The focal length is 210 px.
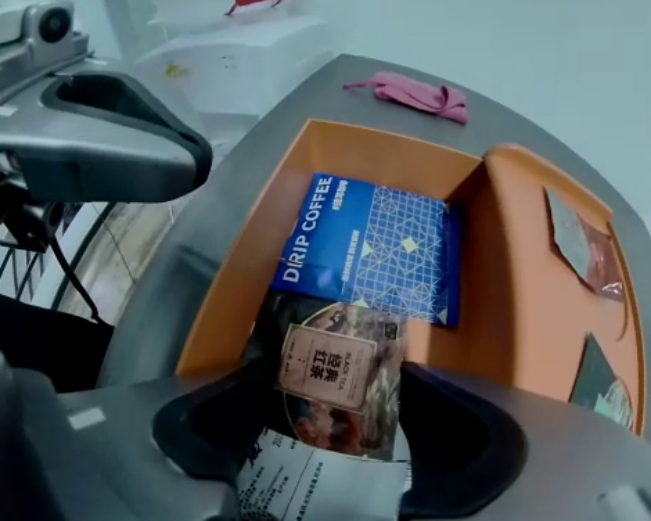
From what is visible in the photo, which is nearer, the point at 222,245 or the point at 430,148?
the point at 430,148

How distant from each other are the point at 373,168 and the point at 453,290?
10.0 centimetres

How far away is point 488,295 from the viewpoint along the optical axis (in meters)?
0.089

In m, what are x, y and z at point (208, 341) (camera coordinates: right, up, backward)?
(-0.048, -0.033, -0.077)

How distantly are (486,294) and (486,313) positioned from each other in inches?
0.40

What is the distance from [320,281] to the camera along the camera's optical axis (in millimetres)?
124

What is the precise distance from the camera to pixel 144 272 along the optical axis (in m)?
0.131

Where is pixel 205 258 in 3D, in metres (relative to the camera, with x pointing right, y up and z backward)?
(-0.084, 0.002, -0.137)

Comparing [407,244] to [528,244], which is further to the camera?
[407,244]

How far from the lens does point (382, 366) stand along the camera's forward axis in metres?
0.098

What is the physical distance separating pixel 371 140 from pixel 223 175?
13.2cm

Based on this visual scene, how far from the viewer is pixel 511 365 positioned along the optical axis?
59 mm

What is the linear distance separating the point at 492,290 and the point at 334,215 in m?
0.104

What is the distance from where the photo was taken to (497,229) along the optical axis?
8.8cm

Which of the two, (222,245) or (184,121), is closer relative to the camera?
(184,121)

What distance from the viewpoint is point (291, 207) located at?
130 mm

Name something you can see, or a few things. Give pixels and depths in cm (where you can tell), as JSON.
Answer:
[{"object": "lid", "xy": [529, 320]}, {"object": "clear packet", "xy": [581, 243]}, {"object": "box", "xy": [363, 146], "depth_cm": 12.8}, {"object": "green packet", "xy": [605, 395]}, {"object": "tea packet", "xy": [338, 376], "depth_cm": 9.3}, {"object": "coffee packet", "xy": [376, 251], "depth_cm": 13.0}]

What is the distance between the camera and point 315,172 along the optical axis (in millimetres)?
157
